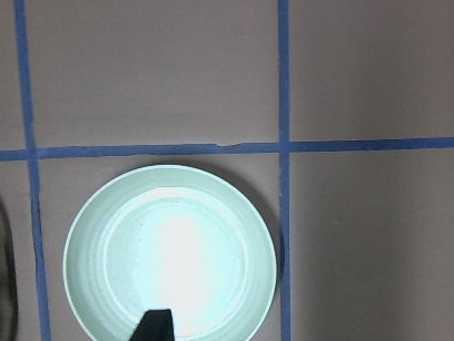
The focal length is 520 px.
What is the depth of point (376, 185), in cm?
50.6
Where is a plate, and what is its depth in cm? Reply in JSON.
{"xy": [169, 237], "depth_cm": 49.9}
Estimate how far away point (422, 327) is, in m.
0.527
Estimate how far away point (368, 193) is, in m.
0.506
